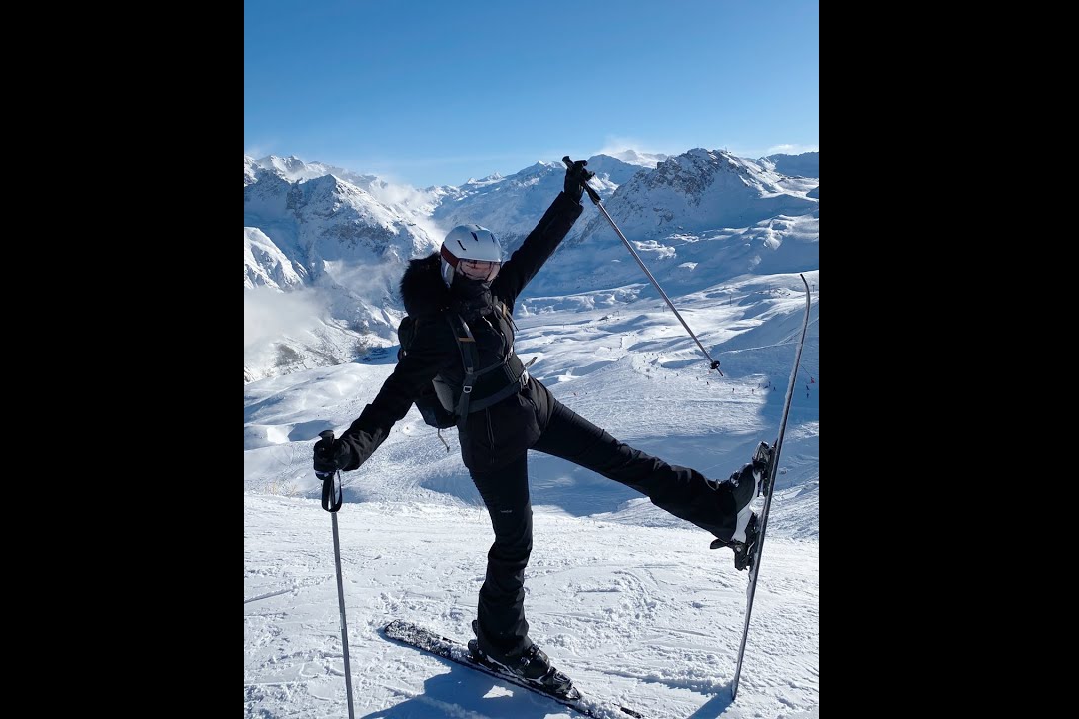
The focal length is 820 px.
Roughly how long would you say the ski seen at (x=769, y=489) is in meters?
Approx. 1.61 meters

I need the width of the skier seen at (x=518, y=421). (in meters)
Approx. 1.61 meters

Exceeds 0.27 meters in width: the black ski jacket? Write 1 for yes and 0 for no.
1

